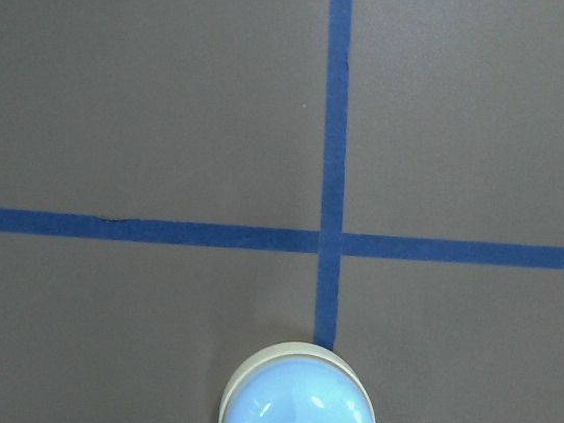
### Point to the tape cross, then give the depth in centimetres. Answer in JSON.
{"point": [329, 239], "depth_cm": 20}

### Depth to the spot at pixel (80, 275), please. (Unit: centimetres) A rough figure will do. Answer in JSON.
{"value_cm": 20}

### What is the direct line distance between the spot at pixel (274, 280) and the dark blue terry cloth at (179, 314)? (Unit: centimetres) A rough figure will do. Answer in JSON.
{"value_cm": null}

### what depth is the spot at pixel (274, 125) at
(Unit: centimetres) A rough figure will do. Answer in JSON.
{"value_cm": 20}

